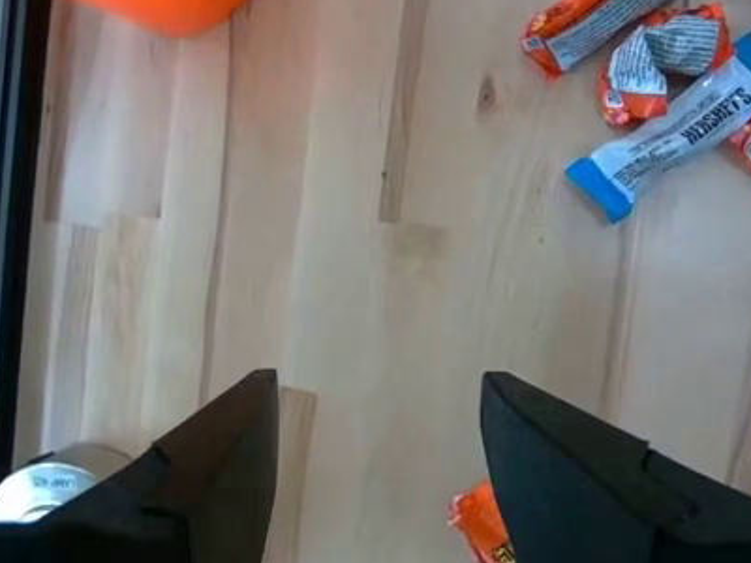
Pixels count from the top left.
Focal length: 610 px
Getting the TCP in line with the orange wrapper seen at (477, 520) takes 62 mm to the right and 146 mm down.
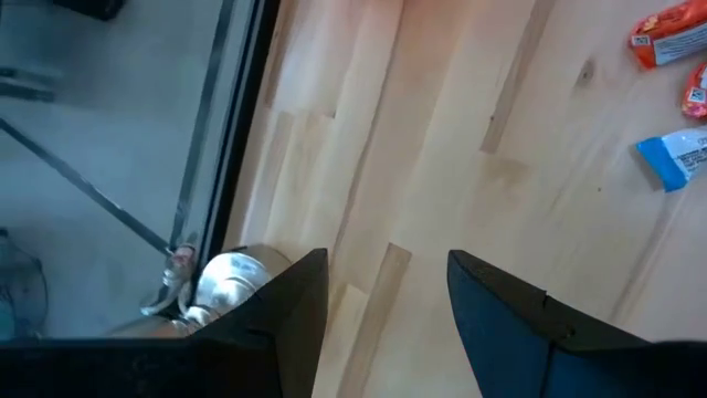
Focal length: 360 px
Getting the TCP in line with the orange wrapper seen at (668, 37) takes 163 mm to the right and 74 mm up.
